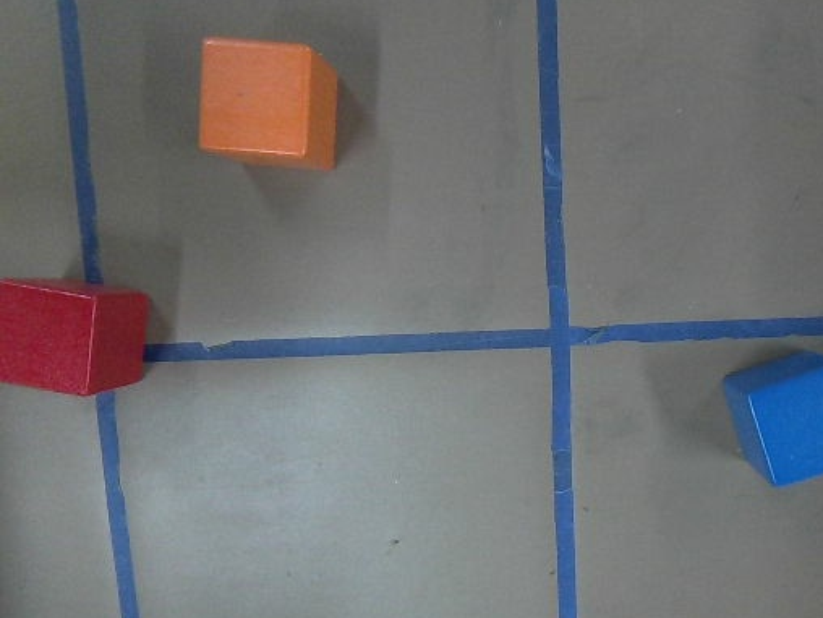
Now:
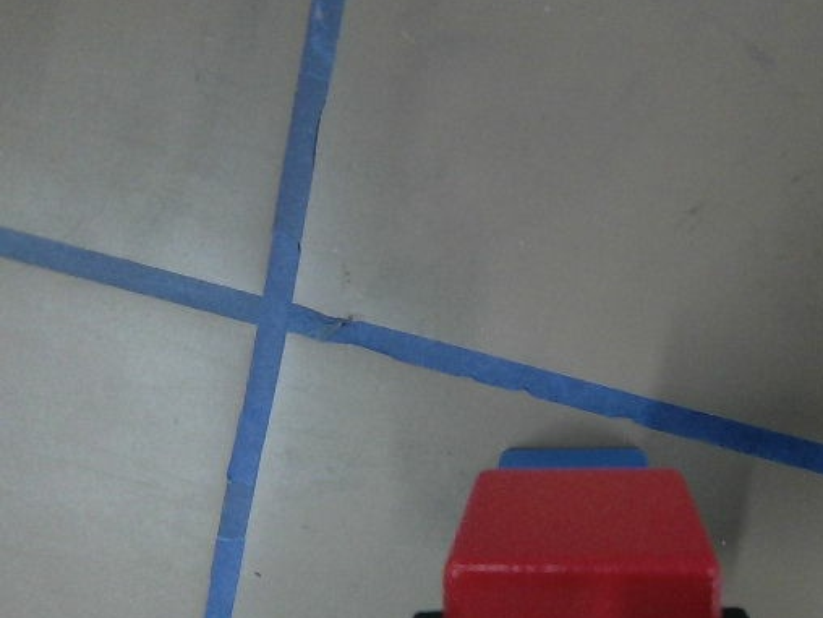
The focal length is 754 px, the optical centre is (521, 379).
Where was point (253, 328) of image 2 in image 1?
[548, 350]
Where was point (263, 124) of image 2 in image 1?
[528, 225]
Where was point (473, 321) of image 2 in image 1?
[683, 304]
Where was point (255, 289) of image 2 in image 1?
[544, 325]
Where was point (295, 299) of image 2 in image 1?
[570, 324]
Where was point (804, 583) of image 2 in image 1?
out of view
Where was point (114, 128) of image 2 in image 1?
[438, 255]
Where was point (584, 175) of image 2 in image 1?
[726, 198]
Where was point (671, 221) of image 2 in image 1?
[785, 208]
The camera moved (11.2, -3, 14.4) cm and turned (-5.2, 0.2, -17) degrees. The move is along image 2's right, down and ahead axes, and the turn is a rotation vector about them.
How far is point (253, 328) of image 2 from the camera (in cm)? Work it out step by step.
In image 1: (548, 350)
Lens distortion: small
Corrected for the turn = (548, 350) rotated by (5.2, -0.2, 17) degrees = (563, 291)
Shift in x = 563 − 253 = 310 px
Pixels from centre = 563 − 521 = 42 px
Depth = (focal length × move right − pixels from centre × move ahead) / shift = (754 × 11.2 − 42 × 14.4) / 310 = (8444.8 − 604.8) / 310 = 7840 / 310 = 25.3 cm
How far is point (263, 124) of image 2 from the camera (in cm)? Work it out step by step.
In image 1: (528, 225)
Lens distortion: small
Corrected for the turn = (528, 225) rotated by (5.2, -0.2, 17) degrees = (581, 162)
Shift in x = 581 − 263 = 318 px
Pixels from centre = 581 − 521 = 60 px
Depth = (focal length × move right − pixels from centre × move ahead) / shift = (754 × 11.2 − 60 × 14.4) / 318 = (8444.8 − 864) / 318 = 7580.8 / 318 = 23.8 cm
